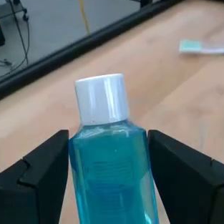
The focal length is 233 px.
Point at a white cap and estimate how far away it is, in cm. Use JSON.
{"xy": [101, 99], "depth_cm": 9.9}
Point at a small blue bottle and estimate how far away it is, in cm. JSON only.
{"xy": [107, 156], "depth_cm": 9.2}
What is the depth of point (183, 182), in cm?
7.5
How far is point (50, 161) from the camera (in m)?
0.07
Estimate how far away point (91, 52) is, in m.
0.39
